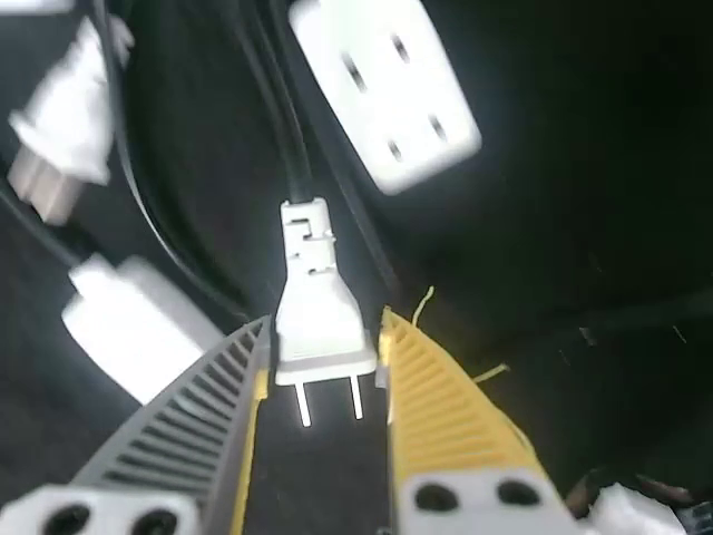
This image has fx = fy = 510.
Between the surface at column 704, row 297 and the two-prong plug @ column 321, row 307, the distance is 14.8 cm.
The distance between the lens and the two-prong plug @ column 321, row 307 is 12.9 cm.
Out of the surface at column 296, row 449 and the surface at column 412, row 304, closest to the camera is the surface at column 412, row 304.
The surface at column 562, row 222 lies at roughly 16.6 cm from the camera.
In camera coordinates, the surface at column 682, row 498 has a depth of 23.7 cm.
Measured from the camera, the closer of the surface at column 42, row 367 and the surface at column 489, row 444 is the surface at column 489, row 444.
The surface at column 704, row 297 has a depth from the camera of 18.5 cm.
